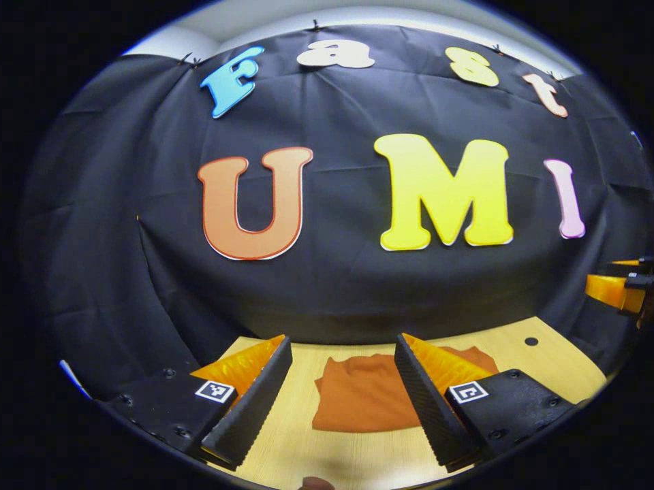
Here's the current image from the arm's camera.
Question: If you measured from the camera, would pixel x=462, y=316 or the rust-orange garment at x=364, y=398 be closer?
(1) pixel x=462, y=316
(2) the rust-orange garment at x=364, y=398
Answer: (2) the rust-orange garment at x=364, y=398

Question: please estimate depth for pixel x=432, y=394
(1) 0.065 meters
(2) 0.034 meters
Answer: (1) 0.065 meters

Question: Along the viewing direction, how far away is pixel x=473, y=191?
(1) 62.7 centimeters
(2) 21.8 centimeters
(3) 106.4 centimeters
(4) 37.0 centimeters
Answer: (4) 37.0 centimeters

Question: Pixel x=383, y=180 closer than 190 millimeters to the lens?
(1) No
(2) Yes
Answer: (1) No

